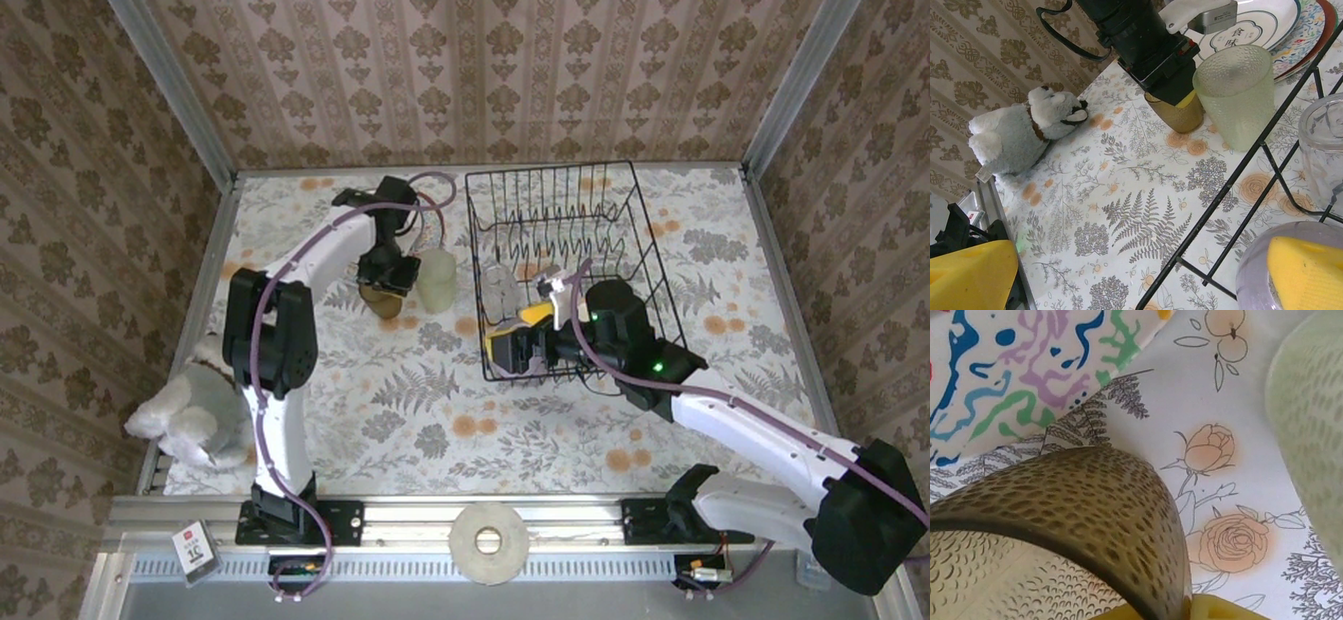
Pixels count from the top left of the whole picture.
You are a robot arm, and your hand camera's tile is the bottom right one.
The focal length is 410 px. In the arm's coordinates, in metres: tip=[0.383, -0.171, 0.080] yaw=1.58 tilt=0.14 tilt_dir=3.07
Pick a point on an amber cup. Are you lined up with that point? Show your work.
Amber cup: pixel (1071, 517)
Where the gripper would land: (1173, 504)
Offset right in the image: about -0.019 m
Offset up in the image: about 0.030 m, after correcting for the viewing angle (in raw pixels, the point is below the landing spot)
Image right, in the arm's axes = (cos(yaw), sin(yaw)) = (cos(1.58), sin(1.58)) = (-0.009, 1.000)
Image up, in the arm's axes = (-sin(yaw), cos(yaw)) = (-1.000, -0.009)
Move = offset right * image right + offset up * image up = -0.019 * (-0.009, 1.000) + 0.030 * (-1.000, -0.009) = (-0.030, -0.019) m
Goal = tip + move = (0.383, -0.171) + (-0.030, -0.019) = (0.353, -0.190) m
Length of the move = sqrt((-0.030)^2 + (-0.019)^2) = 0.036 m
Lined up (within 0.02 m)? 0.036 >= 0.02, so no
